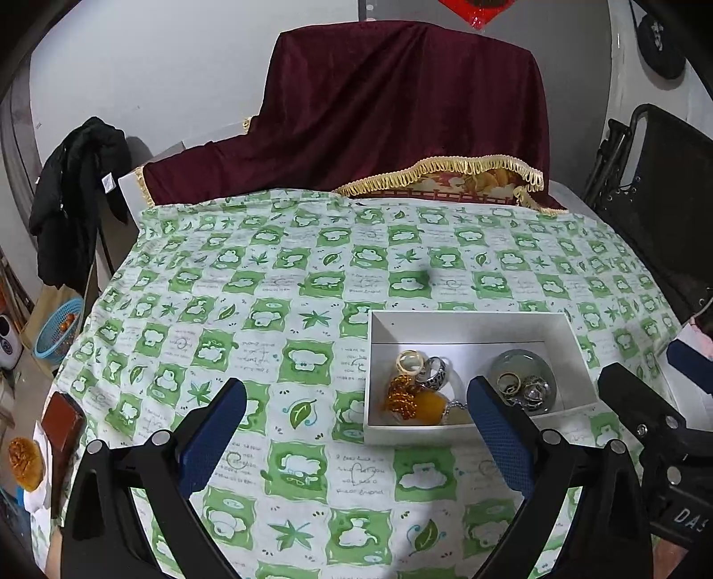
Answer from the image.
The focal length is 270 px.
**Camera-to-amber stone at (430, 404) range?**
The depth is 0.189 m.

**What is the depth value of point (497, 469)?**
The camera is 0.156 m from point (497, 469).

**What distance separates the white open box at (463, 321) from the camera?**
Around 0.212 m.

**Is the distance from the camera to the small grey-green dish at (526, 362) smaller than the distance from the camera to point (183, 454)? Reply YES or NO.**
NO

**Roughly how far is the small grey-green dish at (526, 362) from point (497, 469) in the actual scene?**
About 0.097 m, straight-line.

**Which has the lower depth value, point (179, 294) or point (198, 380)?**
Point (198, 380) is the nearer one.

